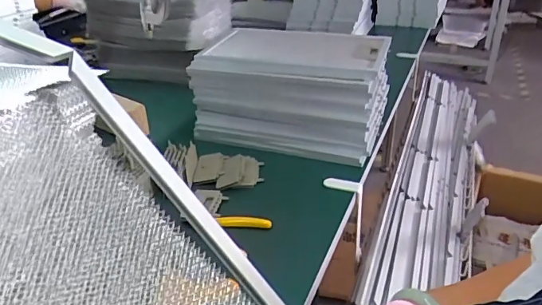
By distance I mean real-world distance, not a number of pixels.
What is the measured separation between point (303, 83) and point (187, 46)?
434 millimetres

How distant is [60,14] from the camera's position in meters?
1.534

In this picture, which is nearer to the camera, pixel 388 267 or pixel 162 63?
pixel 388 267

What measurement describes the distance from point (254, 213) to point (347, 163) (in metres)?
0.206

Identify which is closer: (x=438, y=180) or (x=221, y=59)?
(x=221, y=59)

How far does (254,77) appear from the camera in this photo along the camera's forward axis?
0.798 metres

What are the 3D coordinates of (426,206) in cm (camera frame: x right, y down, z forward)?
(32.1, 11.2, 93.4)

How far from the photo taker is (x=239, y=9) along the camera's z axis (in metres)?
1.636

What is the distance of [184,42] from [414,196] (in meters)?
0.632

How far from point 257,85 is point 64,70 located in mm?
327

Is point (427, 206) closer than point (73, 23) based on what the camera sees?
Yes

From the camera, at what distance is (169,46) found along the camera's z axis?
3.520ft

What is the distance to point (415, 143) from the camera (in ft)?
3.633

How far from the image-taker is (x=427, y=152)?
1102mm

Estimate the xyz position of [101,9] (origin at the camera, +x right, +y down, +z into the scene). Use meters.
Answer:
(-0.438, -0.368, 1.166)

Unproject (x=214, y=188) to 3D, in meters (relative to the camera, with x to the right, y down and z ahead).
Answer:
(-0.093, 0.059, 0.736)

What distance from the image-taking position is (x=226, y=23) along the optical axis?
4.057ft

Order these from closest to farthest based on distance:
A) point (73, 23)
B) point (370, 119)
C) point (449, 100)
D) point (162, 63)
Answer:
point (370, 119) < point (162, 63) < point (449, 100) < point (73, 23)

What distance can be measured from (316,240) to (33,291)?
1.451 feet

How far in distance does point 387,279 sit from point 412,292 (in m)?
0.381

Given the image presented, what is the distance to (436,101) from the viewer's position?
4.418ft

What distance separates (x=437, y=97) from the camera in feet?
4.457

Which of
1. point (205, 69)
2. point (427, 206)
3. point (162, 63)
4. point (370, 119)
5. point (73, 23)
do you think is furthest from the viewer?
point (73, 23)
